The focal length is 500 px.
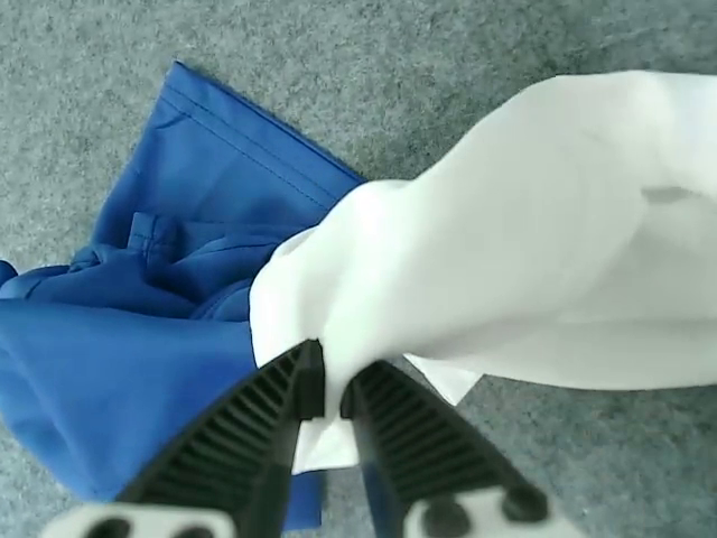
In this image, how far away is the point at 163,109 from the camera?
229 mm

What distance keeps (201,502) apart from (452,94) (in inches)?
6.87

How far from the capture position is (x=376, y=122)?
0.692 ft

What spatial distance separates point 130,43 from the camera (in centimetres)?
24.3

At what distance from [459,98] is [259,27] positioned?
3.77 inches

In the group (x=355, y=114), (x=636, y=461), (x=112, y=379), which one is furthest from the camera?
(x=355, y=114)

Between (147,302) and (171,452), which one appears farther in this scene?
(147,302)

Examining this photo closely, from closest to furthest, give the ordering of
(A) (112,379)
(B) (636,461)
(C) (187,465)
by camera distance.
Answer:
(C) (187,465) < (A) (112,379) < (B) (636,461)

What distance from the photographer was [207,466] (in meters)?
0.087

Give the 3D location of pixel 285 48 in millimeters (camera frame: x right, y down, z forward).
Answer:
(-31, -97, 222)

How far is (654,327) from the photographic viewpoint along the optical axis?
16.5cm

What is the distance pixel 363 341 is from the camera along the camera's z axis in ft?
0.417

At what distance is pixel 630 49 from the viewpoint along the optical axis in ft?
0.608

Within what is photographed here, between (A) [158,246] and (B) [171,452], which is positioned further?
(A) [158,246]

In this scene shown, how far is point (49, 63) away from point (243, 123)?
4.67 inches

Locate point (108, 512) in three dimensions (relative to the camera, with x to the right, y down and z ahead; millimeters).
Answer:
(-35, 34, 72)

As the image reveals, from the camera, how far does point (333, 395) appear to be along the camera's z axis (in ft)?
0.404

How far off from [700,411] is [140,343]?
0.192m

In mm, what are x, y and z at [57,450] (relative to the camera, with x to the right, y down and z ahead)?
(-96, 58, 163)

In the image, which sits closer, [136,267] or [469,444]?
[469,444]

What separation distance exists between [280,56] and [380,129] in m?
0.057

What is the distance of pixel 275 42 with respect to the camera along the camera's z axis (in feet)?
0.732
